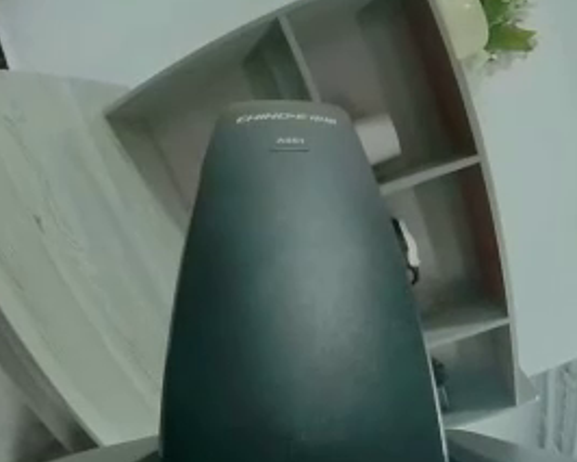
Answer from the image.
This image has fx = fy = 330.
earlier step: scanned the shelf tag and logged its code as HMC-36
- Distance to pixel [463, 330] exceeds distance to pixel [380, 385] by how much in metres? Return JSON.
- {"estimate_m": 0.472}
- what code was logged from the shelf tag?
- the shelf tag's code was logged as HMC-36.
- If you measured straight from the telephone at [306, 426] to pixel [471, 452] with a ruler, what would you get in metres? Return JSON.
- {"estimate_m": 0.048}
- Looking at this photo, what's the depth of the telephone at [306, 426] in metres? Return JSON.
- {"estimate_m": 0.070}
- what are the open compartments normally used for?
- storing or displaying things
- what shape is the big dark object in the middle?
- long, narrower at the top
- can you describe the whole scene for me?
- a large, dark, smooth object with pale lettering near its top fills the middle of the view. behind it there's a curved set of open compartments with a few small items inside, next to a pale wood-grain surface on the left. some green leaves and a pale rounded item show at the top right.
- Next, the distance between pixel [263, 371] and pixel [218, 18]. Give it in metres. Return JSON.
- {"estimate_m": 0.716}
